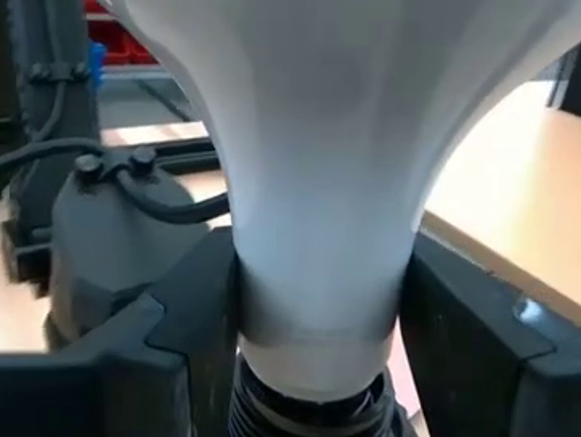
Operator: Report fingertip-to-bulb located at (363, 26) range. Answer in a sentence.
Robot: It's 6.1cm.
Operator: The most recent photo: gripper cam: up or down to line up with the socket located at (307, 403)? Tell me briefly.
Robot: Down, as the camera sees it.
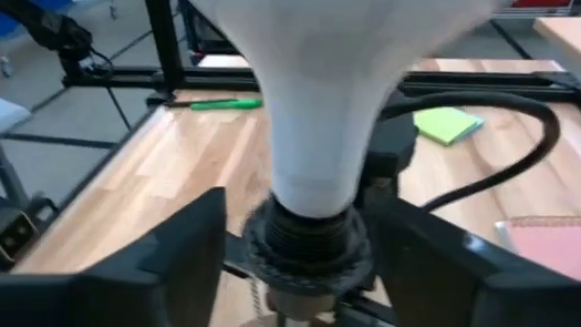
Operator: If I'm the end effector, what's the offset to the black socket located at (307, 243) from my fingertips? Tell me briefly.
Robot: Looks like 0.7cm to the right, 3.7cm down and 2.8cm forward.
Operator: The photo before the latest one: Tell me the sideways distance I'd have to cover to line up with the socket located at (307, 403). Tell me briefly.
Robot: Approximately 0.3cm to the left.
